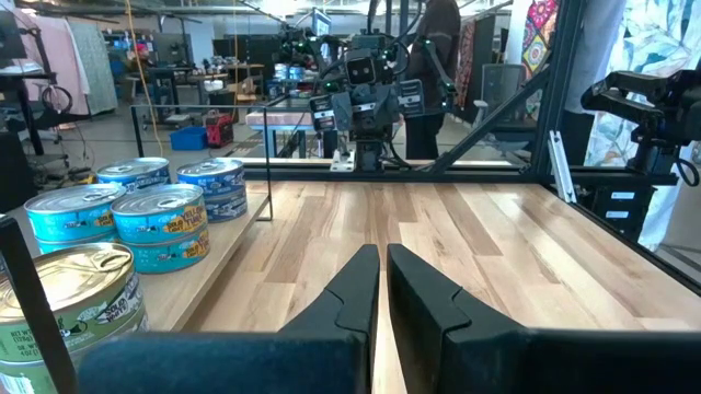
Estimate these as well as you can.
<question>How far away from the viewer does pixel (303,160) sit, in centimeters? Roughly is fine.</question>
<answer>86 centimeters</answer>
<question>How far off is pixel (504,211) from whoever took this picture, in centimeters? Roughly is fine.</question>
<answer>61 centimeters</answer>
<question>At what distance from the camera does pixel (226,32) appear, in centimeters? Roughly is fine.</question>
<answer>365 centimeters</answer>
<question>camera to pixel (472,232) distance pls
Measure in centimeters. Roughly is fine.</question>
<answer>54 centimeters</answer>
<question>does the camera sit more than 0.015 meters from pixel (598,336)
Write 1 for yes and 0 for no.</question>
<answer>1</answer>
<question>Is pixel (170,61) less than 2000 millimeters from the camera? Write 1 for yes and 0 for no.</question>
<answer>0</answer>
